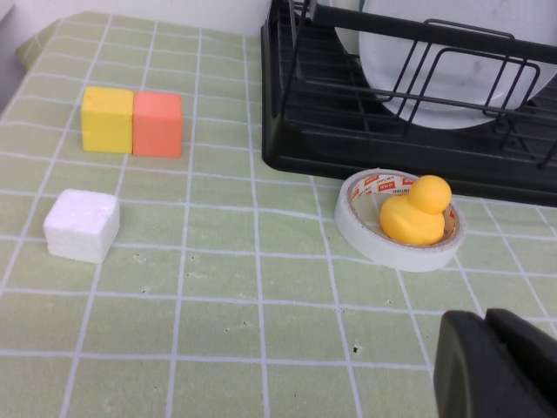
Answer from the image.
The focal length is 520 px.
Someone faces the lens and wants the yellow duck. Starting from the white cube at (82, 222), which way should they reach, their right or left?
Left.
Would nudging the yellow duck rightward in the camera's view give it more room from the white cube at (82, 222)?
Yes.
